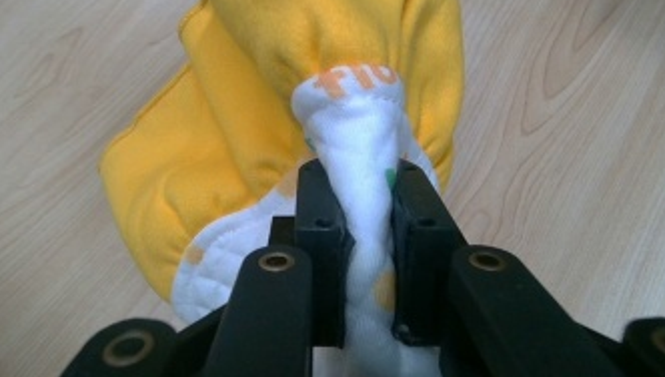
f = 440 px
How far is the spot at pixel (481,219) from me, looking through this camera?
23.7 centimetres or so.
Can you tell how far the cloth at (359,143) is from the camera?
I'd estimate 9.0 centimetres.
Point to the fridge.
I can't spot any fridge.
